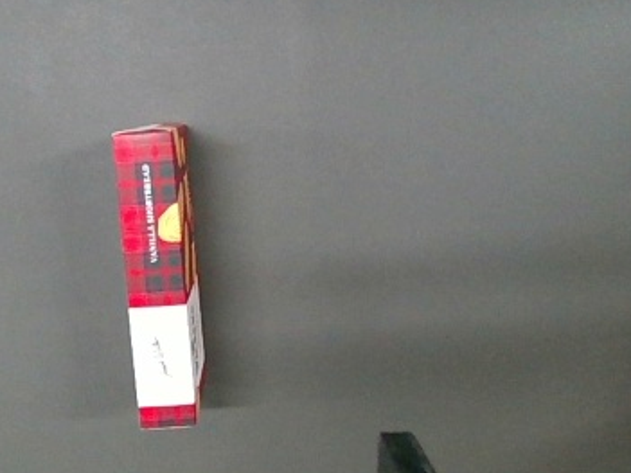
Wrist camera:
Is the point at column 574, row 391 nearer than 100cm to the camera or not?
yes
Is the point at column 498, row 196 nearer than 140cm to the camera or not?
yes
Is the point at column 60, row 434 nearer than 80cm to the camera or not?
yes
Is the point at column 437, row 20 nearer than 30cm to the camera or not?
no
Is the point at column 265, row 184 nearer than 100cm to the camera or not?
yes
